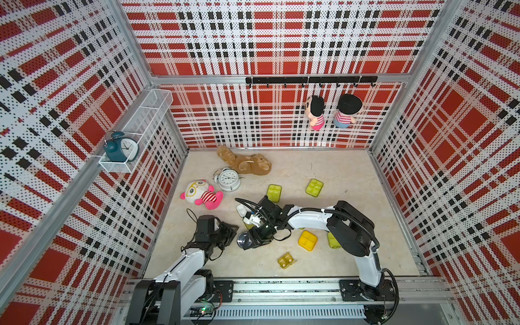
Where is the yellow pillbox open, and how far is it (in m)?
(307, 241), 0.865 m
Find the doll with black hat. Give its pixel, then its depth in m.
(349, 105), 0.946 m
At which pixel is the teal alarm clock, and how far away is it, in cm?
(117, 148), 62.3 cm
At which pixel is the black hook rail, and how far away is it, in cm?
(372, 79), 90.2 cm
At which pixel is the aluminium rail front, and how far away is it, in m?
(440, 290), 0.762 m
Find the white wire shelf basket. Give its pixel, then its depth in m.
(128, 149), 0.663 m
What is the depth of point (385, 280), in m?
0.765
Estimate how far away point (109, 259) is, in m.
0.692
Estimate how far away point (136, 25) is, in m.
0.763
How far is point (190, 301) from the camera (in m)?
0.551
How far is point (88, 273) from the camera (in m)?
0.614
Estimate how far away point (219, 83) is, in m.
0.950
